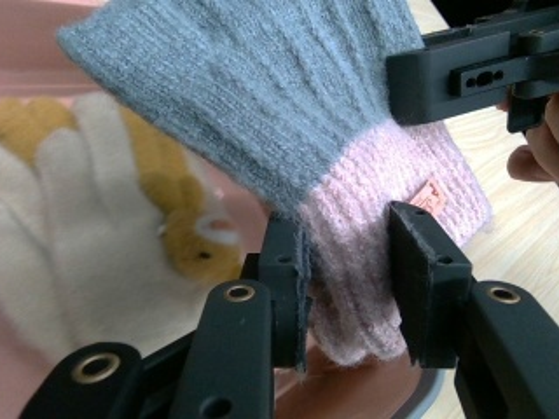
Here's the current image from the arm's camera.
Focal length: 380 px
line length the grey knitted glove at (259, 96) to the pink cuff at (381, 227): 1.8 inches
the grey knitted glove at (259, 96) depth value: 3.9 inches
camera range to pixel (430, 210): 5.2 inches
